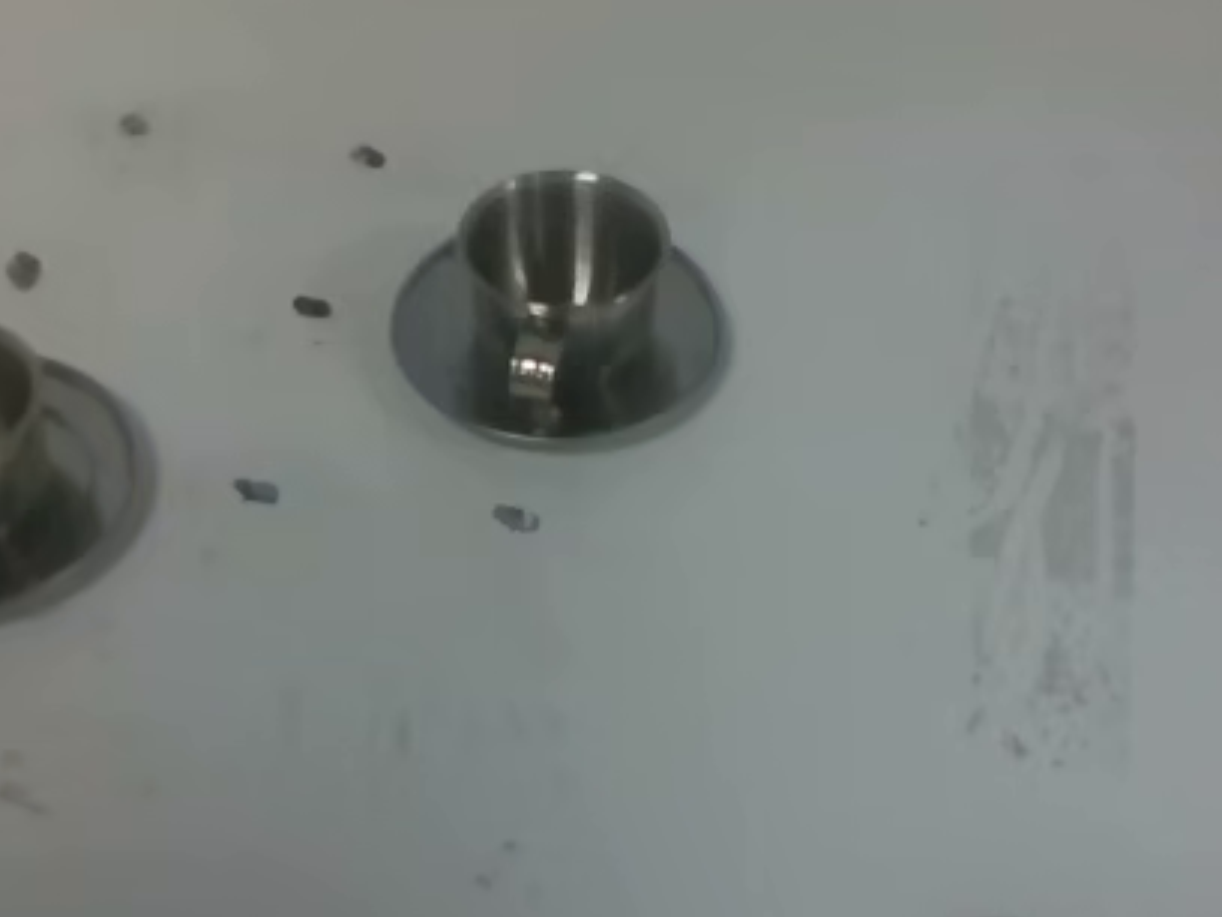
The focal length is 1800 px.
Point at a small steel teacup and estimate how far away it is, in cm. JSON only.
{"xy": [561, 250], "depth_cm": 51.0}
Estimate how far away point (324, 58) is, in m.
0.611
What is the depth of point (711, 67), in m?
0.613
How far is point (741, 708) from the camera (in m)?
0.442
